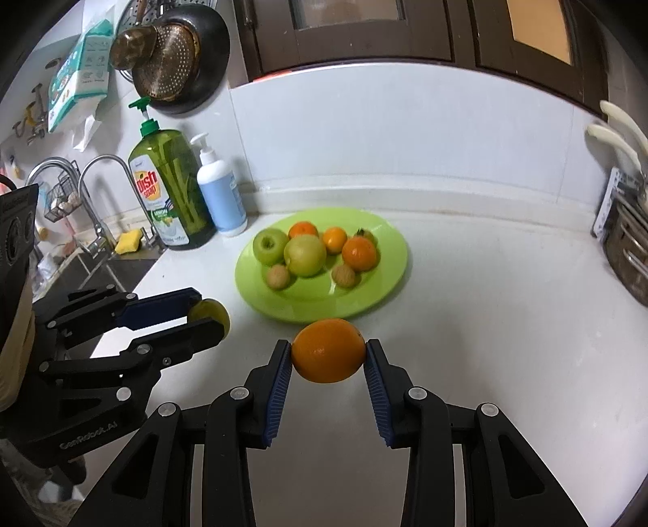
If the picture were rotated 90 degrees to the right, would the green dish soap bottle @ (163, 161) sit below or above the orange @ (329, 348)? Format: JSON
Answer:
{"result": "above"}
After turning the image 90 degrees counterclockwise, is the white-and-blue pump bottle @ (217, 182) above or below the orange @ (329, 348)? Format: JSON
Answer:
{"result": "below"}
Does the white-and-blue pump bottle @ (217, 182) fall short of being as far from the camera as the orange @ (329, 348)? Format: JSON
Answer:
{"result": "no"}
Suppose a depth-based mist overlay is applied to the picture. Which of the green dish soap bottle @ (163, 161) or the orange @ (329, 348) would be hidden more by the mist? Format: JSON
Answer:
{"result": "the green dish soap bottle"}
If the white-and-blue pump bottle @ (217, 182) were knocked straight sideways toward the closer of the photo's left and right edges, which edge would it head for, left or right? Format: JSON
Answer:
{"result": "left"}
